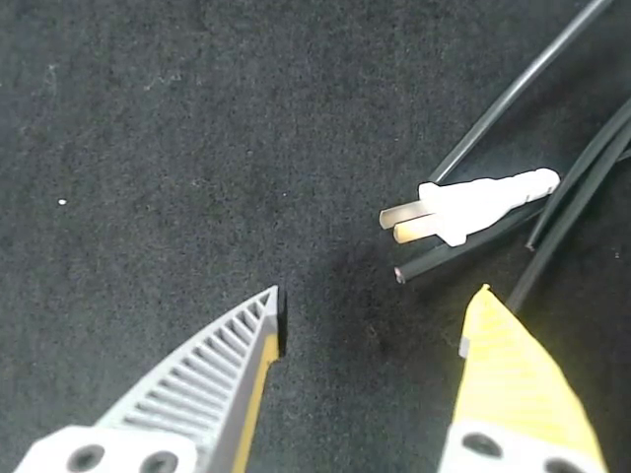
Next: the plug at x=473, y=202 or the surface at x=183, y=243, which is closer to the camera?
the plug at x=473, y=202
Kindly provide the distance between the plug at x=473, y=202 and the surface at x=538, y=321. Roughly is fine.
45 mm
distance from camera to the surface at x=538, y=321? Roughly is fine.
141 mm
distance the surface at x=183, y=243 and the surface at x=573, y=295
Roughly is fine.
127 mm
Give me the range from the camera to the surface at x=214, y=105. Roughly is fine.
154 mm
